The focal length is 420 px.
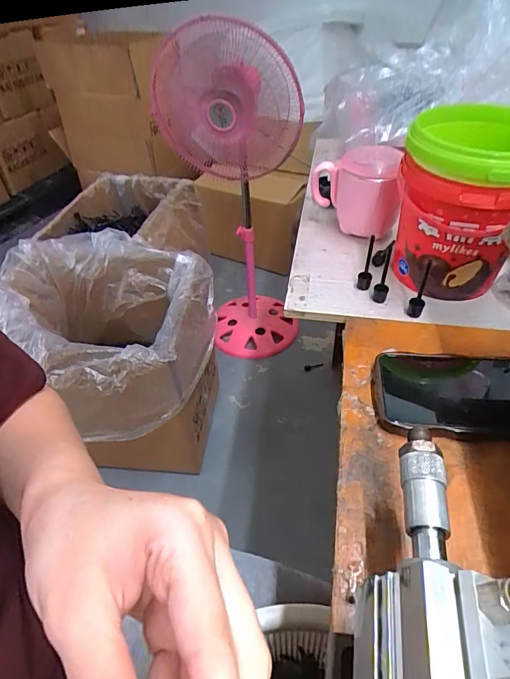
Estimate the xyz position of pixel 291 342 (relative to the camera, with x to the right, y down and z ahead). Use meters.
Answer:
(0.119, 0.010, 1.380)

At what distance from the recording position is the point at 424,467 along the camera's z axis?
0.756 feet

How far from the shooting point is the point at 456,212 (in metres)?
0.37

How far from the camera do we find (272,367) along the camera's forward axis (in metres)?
1.33

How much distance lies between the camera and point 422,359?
497 mm

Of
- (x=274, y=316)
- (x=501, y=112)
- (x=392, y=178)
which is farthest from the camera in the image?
(x=274, y=316)

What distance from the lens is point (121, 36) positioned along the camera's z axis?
1.51 meters

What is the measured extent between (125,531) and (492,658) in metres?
0.14

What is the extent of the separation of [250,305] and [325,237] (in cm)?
92.7

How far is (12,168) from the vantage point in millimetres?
2106

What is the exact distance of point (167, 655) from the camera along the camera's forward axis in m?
0.16

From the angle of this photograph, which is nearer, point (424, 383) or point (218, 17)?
point (424, 383)

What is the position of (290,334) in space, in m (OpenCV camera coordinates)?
(0.115, -0.015, 1.386)

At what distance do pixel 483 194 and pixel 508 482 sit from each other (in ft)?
0.74

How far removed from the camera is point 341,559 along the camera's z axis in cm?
26.7

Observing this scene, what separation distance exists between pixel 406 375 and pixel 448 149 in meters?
0.26

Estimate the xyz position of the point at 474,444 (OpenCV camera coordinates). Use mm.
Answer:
(164, 79, 317)

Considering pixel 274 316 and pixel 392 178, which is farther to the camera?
pixel 274 316

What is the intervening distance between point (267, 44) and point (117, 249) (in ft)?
1.71

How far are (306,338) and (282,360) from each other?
134 mm

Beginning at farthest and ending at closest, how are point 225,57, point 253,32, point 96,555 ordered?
point 225,57
point 253,32
point 96,555

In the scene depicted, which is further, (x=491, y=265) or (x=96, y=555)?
(x=491, y=265)

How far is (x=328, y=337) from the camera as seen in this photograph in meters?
1.43
